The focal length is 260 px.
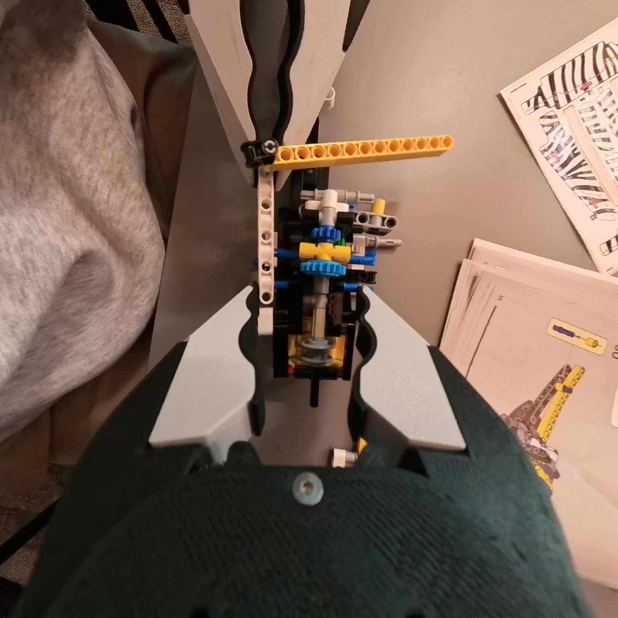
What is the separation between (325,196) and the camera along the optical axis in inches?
5.08

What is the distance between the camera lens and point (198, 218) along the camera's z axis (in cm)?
17.5

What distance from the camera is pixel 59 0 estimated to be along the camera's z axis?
5.20 inches

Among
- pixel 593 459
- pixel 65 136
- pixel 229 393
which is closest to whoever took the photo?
pixel 229 393

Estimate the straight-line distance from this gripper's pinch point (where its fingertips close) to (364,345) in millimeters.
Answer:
61

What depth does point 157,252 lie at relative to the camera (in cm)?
17.1

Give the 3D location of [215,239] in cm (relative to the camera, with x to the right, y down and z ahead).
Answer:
(-6.3, -4.7, 17.6)

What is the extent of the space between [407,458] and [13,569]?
1578 millimetres

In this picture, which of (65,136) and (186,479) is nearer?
(186,479)

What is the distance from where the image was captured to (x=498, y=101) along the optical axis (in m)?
0.173

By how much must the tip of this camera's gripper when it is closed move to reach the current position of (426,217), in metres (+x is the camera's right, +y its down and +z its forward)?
(0.079, -0.048, 0.023)

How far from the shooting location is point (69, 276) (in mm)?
147

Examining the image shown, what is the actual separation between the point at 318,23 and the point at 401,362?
0.135 meters

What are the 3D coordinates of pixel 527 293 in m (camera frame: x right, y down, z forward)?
(0.148, -0.011, 0.176)

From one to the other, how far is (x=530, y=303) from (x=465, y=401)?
0.503ft

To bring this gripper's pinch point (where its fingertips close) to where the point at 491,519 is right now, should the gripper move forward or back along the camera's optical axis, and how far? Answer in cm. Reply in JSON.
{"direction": "back", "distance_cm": 10.4}

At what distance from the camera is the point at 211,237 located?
0.577 ft

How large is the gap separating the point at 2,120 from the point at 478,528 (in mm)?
230

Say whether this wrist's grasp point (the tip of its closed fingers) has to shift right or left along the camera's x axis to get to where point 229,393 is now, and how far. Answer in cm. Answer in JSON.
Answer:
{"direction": "left", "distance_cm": 2.2}

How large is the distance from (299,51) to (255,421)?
0.142 meters

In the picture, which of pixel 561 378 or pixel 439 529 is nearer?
pixel 439 529

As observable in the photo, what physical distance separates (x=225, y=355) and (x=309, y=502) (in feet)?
0.164

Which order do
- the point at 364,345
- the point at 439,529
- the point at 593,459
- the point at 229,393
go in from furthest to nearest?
the point at 593,459
the point at 364,345
the point at 229,393
the point at 439,529

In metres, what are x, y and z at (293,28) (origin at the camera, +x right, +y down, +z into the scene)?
(-0.007, -0.117, 0.108)

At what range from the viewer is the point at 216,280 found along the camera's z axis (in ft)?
0.581

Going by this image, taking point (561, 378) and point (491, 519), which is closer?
point (491, 519)

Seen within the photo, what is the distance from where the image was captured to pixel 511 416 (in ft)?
0.563
